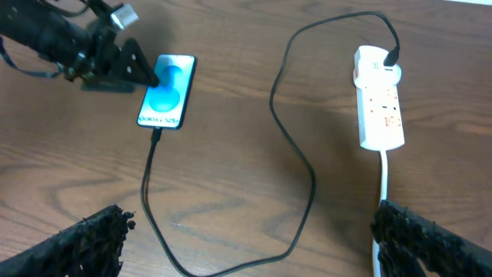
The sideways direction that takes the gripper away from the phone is right.
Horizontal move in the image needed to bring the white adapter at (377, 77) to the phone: left.
